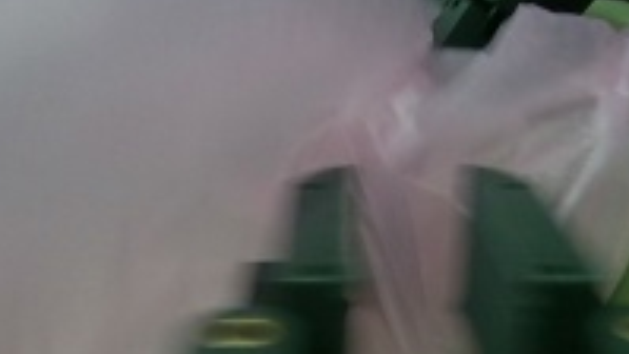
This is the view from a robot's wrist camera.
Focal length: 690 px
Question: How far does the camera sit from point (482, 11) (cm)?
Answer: 16.6 centimeters

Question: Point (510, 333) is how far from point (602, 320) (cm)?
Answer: 1.0 centimeters

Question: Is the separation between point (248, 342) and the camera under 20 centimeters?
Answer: yes

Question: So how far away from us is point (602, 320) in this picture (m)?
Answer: 0.073 meters

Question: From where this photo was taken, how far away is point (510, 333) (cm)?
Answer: 7.6 centimeters

